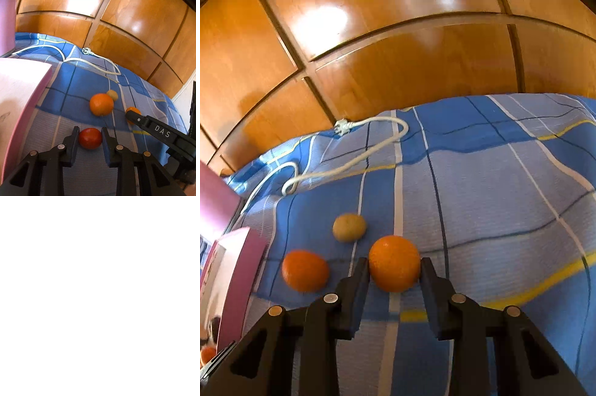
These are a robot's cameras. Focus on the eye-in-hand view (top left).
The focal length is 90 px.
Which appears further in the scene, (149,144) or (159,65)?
(159,65)

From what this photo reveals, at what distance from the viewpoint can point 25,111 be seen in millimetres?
78

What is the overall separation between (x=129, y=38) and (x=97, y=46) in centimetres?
14.9

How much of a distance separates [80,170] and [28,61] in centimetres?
20.4

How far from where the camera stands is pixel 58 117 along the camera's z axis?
0.12 m

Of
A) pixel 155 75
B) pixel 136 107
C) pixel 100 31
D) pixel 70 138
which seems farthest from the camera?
pixel 155 75

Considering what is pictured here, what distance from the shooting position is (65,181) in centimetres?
6.6

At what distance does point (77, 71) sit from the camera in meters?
0.21

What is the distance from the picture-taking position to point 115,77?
0.961ft

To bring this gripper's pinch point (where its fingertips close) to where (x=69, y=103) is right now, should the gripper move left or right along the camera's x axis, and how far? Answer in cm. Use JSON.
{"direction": "left", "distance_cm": 3.6}

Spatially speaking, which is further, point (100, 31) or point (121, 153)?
point (100, 31)

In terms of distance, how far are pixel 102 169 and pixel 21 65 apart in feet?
0.75

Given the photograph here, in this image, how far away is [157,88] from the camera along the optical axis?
52.9cm

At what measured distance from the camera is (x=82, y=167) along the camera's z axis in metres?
0.09

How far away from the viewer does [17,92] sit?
4.28 inches

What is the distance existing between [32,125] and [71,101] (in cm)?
7.7

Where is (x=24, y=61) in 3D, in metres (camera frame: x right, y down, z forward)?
(-0.142, -0.078, 0.131)

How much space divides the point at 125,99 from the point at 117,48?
258 millimetres

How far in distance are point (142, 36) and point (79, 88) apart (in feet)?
1.25

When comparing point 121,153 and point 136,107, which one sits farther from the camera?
point 136,107

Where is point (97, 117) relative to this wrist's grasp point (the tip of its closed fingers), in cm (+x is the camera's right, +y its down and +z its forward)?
(1.2, -1.2, 3.1)

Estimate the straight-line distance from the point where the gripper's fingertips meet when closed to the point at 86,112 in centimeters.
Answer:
3.4

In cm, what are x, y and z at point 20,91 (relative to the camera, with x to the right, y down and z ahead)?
(-12.7, -1.3, 11.3)

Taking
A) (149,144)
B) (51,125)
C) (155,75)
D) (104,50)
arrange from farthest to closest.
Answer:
1. (155,75)
2. (104,50)
3. (149,144)
4. (51,125)

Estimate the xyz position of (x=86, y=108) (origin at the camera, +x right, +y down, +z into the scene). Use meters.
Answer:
(-0.020, 0.018, 0.159)

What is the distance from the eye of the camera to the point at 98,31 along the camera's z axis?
30.8cm

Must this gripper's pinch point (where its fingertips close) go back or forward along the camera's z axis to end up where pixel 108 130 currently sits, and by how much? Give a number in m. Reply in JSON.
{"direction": "forward", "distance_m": 0.021}
